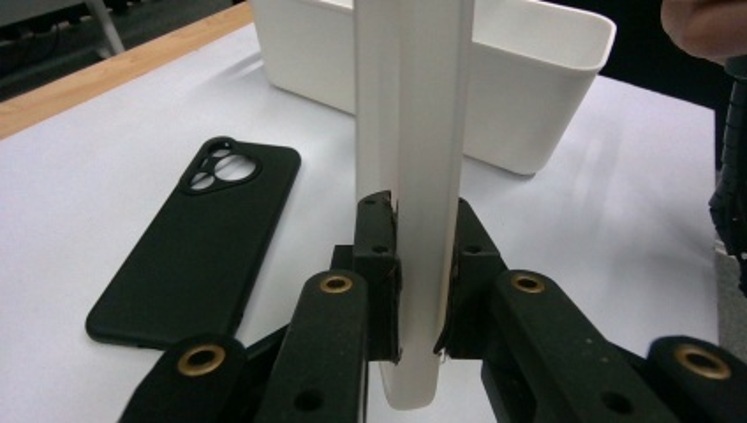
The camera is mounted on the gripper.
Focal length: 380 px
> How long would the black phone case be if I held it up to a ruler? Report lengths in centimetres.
about 16.1 centimetres
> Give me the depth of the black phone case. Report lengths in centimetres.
about 20.6 centimetres
